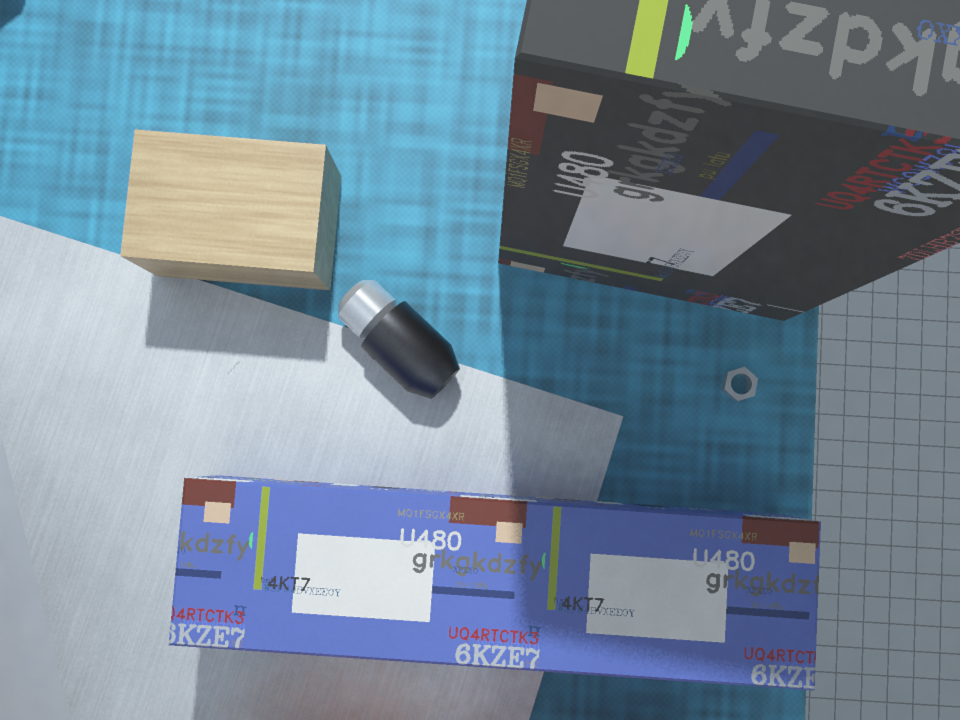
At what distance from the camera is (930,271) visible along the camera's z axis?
120.1 centimetres

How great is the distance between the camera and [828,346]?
1193 mm

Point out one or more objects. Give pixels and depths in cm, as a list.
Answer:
- box (497, 581): 29.2 cm
- block (232, 209): 30.5 cm

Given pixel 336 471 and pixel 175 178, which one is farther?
pixel 336 471

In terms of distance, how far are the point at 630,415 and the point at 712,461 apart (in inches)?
1.16

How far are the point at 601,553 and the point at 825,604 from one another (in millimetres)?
967

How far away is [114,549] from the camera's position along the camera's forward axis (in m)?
0.330

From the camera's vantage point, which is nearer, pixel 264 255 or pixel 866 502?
pixel 264 255

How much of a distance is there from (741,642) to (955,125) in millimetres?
172

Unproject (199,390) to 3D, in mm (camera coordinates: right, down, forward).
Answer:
(-89, 10, 335)

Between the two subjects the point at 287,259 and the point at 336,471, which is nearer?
the point at 287,259

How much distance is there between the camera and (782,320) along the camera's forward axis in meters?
0.336

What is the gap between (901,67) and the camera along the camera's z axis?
0.162 m

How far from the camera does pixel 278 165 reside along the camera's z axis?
12.05 inches

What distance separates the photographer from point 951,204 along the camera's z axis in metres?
0.190

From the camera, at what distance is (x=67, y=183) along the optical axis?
342 millimetres

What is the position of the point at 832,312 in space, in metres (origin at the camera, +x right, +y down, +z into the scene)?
(0.400, -0.054, 1.197)

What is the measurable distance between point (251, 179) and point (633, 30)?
169mm
